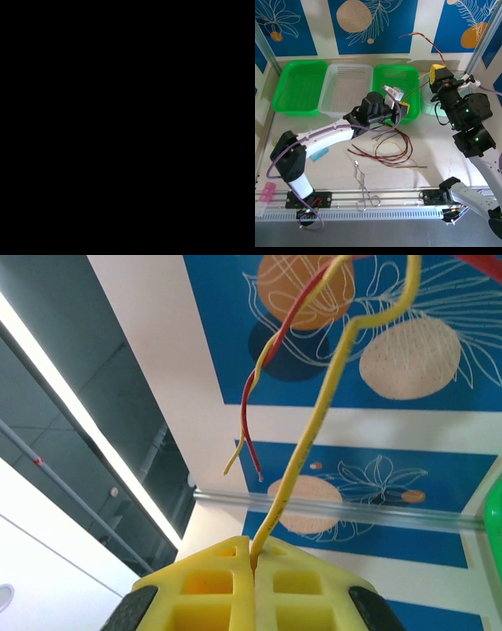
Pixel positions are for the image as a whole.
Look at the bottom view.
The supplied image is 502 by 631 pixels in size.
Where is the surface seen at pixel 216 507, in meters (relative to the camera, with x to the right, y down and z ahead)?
(-0.113, 0.217, 1.048)

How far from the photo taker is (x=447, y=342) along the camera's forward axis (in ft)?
1.716

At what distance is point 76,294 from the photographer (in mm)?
2752

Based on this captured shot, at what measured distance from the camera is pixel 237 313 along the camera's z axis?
57.2 centimetres

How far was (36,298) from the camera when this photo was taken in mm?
2423

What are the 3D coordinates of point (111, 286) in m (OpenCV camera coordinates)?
(-0.266, -0.302, 0.590)

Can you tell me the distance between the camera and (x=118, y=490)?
3.468 meters

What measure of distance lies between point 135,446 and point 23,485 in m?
1.891

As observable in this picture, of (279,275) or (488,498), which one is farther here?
(488,498)

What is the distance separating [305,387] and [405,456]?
0.312m

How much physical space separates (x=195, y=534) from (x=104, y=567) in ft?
5.330

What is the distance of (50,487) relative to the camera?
2594 mm

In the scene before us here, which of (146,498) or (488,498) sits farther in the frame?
(146,498)

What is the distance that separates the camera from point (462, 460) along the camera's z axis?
709 millimetres

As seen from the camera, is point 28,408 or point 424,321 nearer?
point 424,321

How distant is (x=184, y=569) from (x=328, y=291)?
1.762ft

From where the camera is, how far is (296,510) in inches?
38.54
